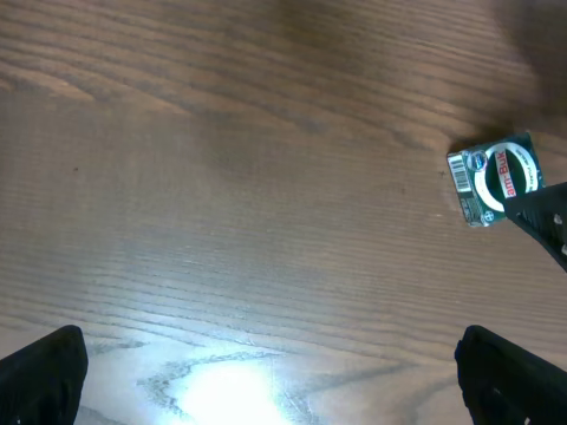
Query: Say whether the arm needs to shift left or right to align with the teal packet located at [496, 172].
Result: Pretty sure it's right.
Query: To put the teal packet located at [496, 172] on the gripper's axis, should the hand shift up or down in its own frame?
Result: Move the gripper down.
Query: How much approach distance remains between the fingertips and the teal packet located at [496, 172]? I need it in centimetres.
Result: Estimated 22.1 cm.
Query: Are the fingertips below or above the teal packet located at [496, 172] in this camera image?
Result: In the camera image, the fingertips are below the teal packet located at [496, 172].
